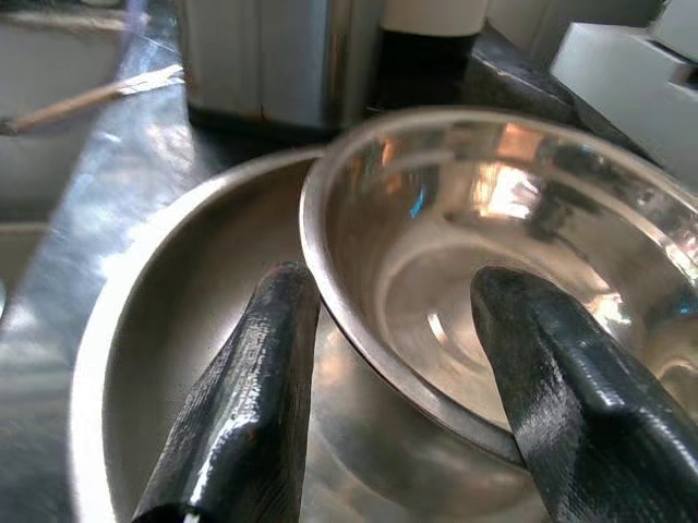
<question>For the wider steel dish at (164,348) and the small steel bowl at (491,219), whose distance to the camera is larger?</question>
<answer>the small steel bowl</answer>
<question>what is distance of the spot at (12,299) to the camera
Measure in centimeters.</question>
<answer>15.6 cm</answer>
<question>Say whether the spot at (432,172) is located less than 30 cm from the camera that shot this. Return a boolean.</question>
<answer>true</answer>
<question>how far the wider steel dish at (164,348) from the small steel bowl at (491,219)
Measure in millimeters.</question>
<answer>133 mm</answer>
